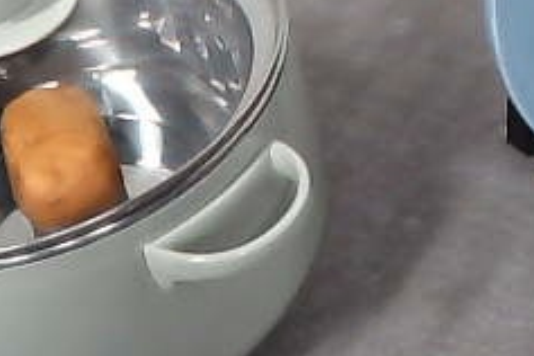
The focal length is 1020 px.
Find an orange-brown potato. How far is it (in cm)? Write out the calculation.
Position in the image: (59, 154)
Edge pixels: (9, 168), (112, 143)
Apparent size = √((112 − 9)² + (168 − 143)²) = 106 px
Real size ≈ 4.9 cm
Depth = focal length × real size / apparent size = 1020 × 4.9 / 106 = 47.2 cm
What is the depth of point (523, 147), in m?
0.531
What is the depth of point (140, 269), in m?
0.384
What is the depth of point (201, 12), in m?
0.487
